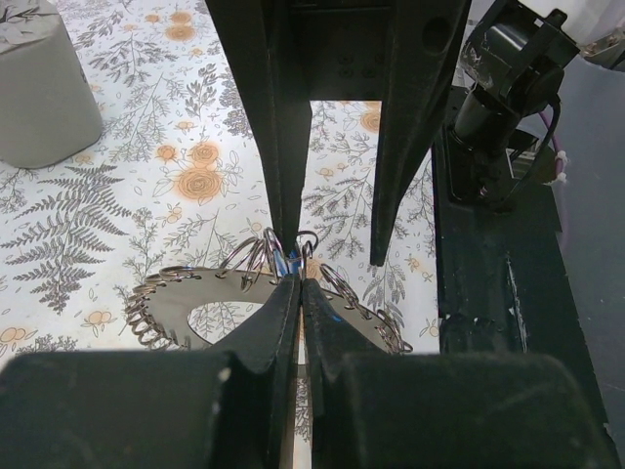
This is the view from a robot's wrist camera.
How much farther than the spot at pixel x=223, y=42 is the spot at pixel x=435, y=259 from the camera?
Approximately 9.0 inches

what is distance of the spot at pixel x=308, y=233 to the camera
Approximately 14.0 inches

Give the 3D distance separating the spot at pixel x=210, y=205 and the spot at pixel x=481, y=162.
Approximately 11.6 inches

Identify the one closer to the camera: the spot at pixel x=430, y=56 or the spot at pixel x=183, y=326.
The spot at pixel x=430, y=56

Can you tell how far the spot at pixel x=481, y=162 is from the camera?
Approximately 16.4 inches

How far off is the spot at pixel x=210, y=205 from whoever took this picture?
Approximately 14.3 inches

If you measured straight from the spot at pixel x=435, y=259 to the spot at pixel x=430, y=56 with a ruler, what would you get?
Approximately 10.3 inches

